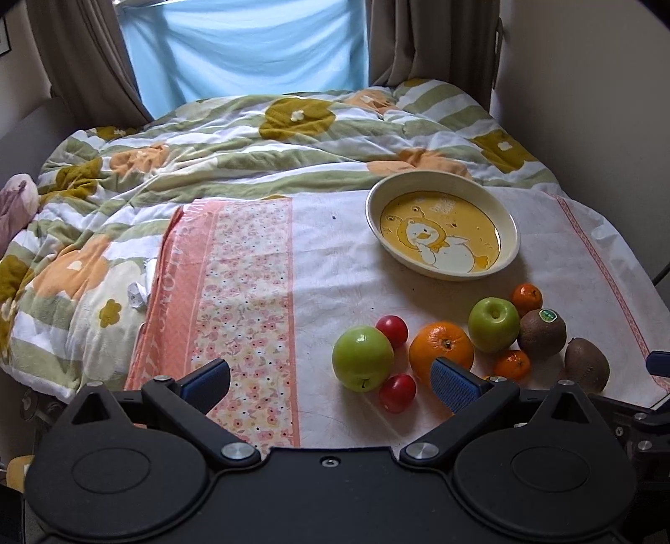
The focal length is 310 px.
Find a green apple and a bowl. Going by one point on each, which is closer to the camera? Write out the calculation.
Green apple: at (361, 354), depth ≈ 24.5 cm
Bowl: at (438, 223), depth ≈ 38.6 cm
Comparison: 24.5 < 38.6
Answer: green apple
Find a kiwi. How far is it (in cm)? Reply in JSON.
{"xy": [543, 335], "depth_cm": 24.9}
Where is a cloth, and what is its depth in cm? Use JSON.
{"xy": [254, 288], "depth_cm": 34.4}
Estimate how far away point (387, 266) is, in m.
0.354
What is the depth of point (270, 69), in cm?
120.6
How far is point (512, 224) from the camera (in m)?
0.346
